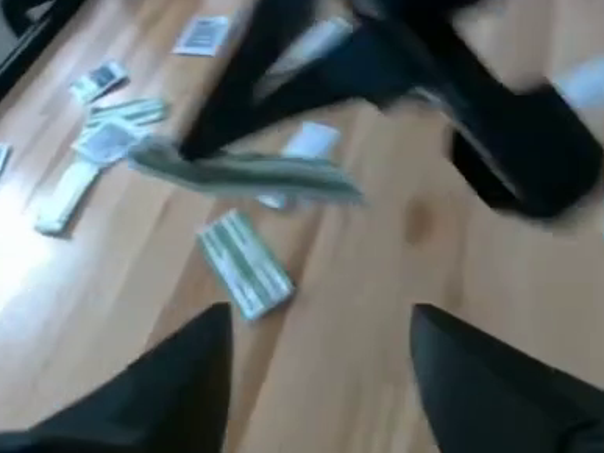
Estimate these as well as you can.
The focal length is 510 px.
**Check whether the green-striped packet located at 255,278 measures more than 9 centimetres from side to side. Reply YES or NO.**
NO

